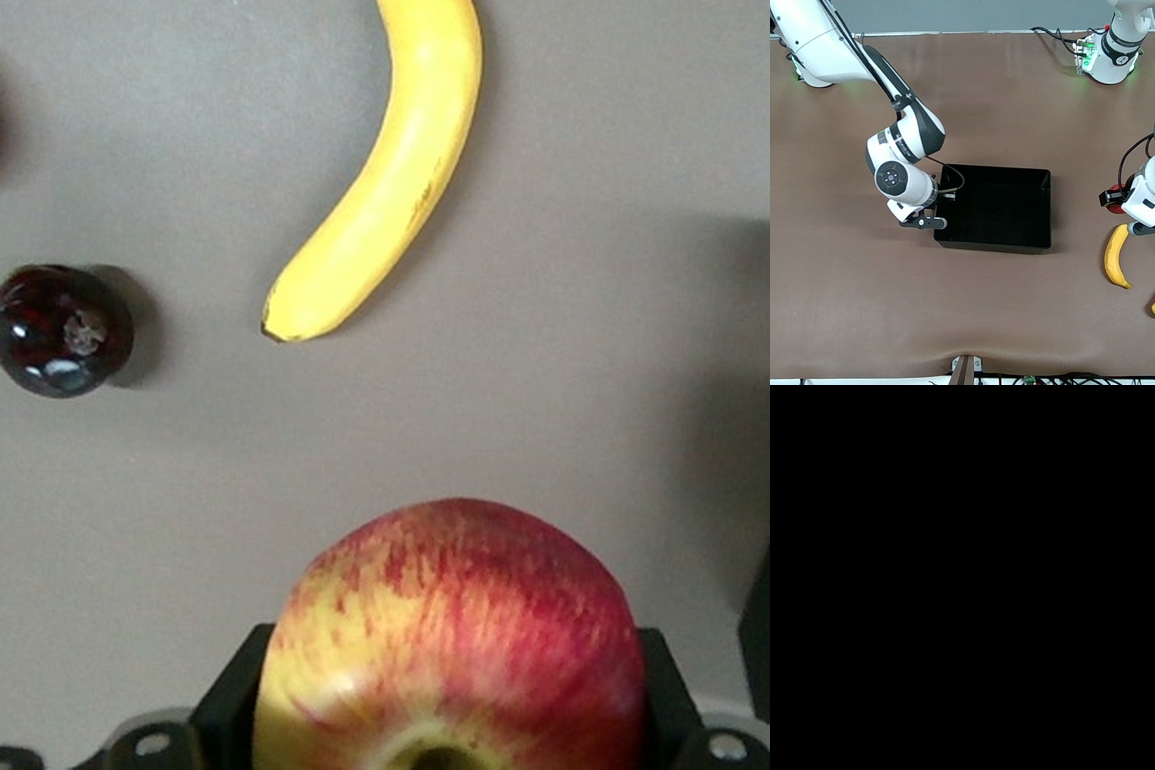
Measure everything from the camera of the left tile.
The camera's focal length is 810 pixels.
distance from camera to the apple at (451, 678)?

~4.8 inches

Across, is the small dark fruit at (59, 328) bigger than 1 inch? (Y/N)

Y

